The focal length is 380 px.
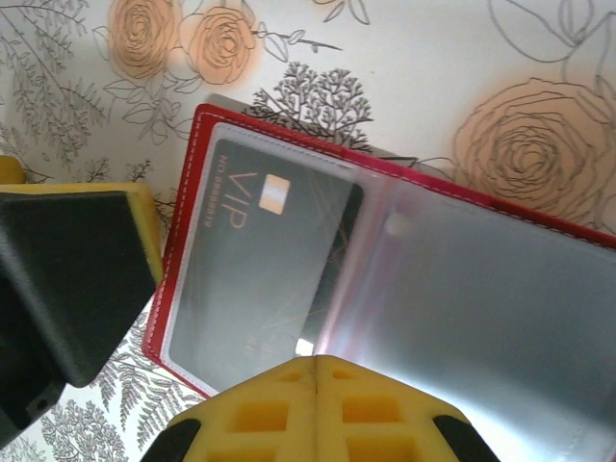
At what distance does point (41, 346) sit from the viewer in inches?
4.02

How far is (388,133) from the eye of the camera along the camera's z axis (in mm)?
109

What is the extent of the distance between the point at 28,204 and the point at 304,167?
7.1 centimetres

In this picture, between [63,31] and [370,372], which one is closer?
[370,372]

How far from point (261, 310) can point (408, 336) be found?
0.048 metres

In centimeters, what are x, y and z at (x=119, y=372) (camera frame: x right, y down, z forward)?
(-8.9, 6.6, 17.3)

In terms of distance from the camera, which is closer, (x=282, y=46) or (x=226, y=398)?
(x=226, y=398)

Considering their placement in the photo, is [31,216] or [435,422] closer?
[435,422]

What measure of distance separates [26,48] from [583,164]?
0.769 feet

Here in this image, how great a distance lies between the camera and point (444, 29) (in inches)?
3.93

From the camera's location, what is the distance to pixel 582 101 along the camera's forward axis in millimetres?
88

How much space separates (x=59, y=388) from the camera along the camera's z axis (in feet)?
0.357

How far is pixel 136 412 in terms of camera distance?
171 millimetres

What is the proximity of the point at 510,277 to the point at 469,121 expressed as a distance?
0.042 metres

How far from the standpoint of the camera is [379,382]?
0.075 m

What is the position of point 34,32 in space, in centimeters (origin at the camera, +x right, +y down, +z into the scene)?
(-13.1, -9.4, 17.6)

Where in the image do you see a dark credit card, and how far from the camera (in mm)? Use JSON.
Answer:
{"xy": [261, 250], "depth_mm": 121}

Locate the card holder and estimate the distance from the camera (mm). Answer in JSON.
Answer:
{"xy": [404, 184], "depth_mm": 103}

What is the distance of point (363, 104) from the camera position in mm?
112
